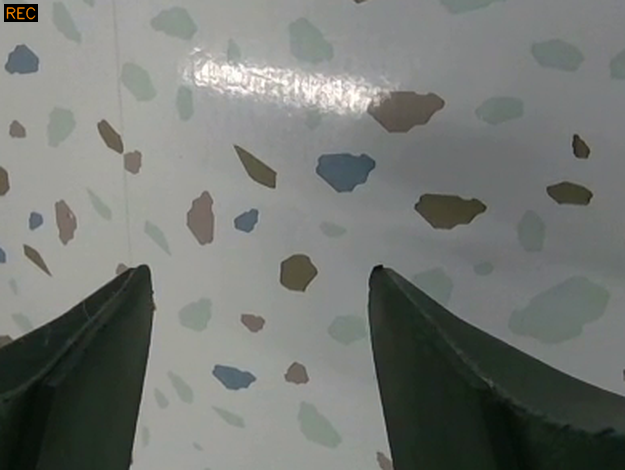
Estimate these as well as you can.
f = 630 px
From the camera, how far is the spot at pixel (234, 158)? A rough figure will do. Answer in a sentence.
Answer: That's 0.20 m.
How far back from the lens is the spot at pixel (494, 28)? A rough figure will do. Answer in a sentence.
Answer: The depth is 0.15 m.
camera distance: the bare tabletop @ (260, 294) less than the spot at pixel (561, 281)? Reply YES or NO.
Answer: NO.
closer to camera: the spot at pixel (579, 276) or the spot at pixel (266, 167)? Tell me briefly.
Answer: the spot at pixel (579, 276)
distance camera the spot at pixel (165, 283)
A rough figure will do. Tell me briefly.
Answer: Roughly 0.24 m.
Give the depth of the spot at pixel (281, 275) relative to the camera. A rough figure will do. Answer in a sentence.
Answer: That's 0.22 m.
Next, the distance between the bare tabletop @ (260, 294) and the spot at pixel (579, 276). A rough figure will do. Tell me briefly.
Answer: Around 0.10 m, point to point.
